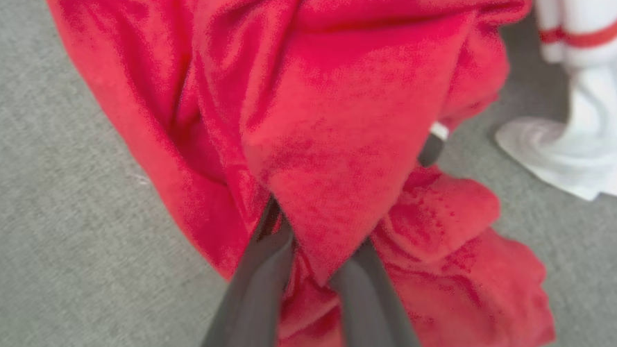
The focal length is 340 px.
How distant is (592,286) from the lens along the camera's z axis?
4.92 inches

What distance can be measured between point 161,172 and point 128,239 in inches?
1.08

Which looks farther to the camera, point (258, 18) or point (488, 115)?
point (488, 115)

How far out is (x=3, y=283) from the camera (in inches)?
4.46

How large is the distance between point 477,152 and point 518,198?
2.2cm

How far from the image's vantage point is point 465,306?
109 millimetres

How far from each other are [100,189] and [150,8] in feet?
0.195

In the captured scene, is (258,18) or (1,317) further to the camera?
(1,317)

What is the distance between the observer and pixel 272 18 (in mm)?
89

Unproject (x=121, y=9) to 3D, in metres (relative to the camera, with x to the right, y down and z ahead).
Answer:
(-0.057, -0.050, 0.102)

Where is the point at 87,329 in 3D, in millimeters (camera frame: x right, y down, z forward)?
(-77, 54, 116)

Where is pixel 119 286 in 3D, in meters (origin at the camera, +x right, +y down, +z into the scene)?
(-0.064, 0.038, 0.113)

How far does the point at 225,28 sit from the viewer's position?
0.300 ft

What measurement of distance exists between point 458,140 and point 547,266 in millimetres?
58

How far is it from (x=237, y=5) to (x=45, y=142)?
0.077 meters

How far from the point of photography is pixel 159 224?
11.1 cm

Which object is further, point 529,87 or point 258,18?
point 529,87

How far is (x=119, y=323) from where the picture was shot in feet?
0.379

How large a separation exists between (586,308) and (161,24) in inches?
7.05

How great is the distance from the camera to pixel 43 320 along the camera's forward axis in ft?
0.377

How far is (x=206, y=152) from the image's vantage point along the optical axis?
0.109 m
